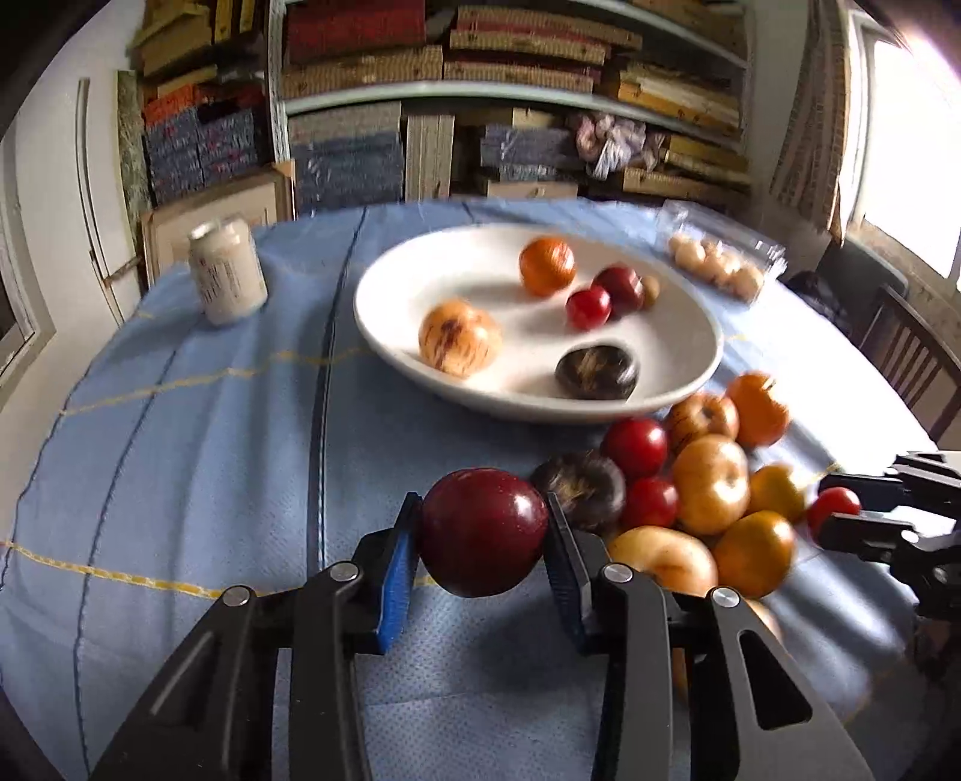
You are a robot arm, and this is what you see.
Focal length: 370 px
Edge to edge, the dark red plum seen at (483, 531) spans 0.037 m.
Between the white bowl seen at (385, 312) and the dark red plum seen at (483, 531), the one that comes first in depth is the dark red plum.
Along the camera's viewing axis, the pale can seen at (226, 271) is 0.236 m out.
